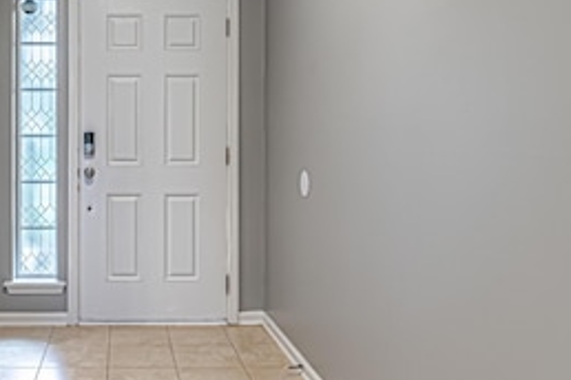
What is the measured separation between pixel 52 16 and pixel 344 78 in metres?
1.99

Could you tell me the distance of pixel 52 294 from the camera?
13.0 ft

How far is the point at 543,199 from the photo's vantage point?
160 centimetres

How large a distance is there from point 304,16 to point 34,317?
7.55 ft

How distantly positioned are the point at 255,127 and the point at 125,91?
808 millimetres

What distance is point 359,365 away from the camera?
2.72 meters

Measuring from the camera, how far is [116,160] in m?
3.99

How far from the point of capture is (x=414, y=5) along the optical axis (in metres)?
2.17

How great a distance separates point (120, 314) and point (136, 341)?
0.32 m

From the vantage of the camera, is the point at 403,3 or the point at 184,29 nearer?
the point at 403,3

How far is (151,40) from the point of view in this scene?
3997mm

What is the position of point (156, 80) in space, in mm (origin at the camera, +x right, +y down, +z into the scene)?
(-770, -650, 4027)

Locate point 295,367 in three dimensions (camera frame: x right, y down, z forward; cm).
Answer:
(2, 86, 354)

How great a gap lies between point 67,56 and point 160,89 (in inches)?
23.0

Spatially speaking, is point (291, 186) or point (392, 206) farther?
point (291, 186)

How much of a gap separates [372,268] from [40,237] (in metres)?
2.23

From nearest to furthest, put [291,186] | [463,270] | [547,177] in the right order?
[547,177], [463,270], [291,186]

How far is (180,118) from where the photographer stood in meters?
4.08

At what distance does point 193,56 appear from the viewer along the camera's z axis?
4.07 metres

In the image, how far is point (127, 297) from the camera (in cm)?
408

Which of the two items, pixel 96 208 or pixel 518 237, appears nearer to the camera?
pixel 518 237

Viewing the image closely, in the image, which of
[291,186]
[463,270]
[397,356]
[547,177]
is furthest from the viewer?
[291,186]

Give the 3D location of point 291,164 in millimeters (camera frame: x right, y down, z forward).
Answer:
(6, -134, 3647)
